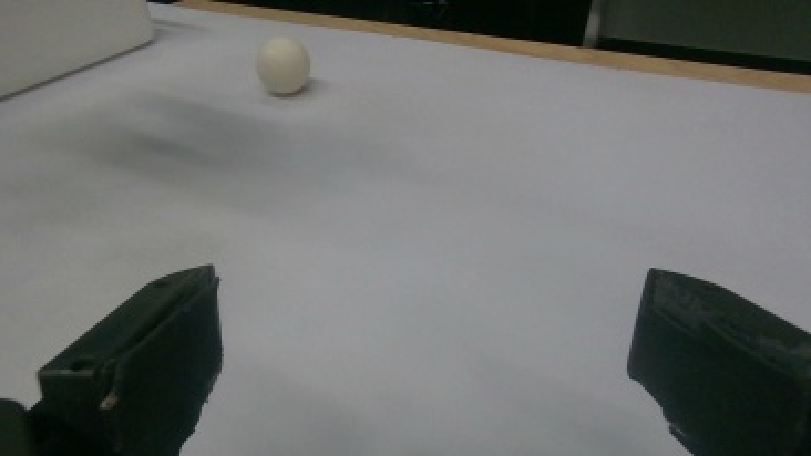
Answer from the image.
Q: If the wooden strip at pixel (x=699, y=71) is to end up where the cream-white ball at pixel (x=284, y=60) is now, must it go right or left in the camera view?
A: Left.
Q: If the camera image were flipped horizontally, on which side of the wooden strip at pixel (x=699, y=71) would the cream-white ball at pixel (x=284, y=60) appear, left or right?
A: Right.
